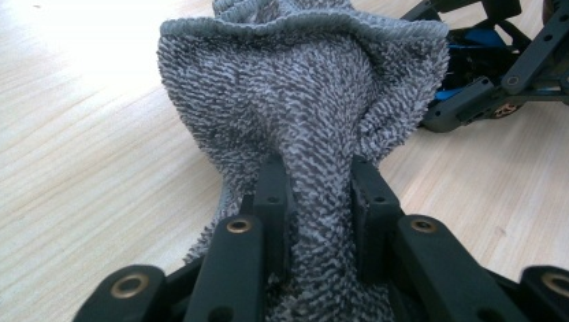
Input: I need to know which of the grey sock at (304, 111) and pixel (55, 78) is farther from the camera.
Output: Pixel (55, 78) is further.
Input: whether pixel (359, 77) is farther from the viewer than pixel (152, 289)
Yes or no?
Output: yes
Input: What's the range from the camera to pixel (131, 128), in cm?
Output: Estimated at 16.4 centimetres.
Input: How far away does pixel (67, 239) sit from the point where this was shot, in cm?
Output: 13.0 centimetres or so.
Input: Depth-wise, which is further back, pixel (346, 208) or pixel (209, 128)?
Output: I think pixel (209, 128).
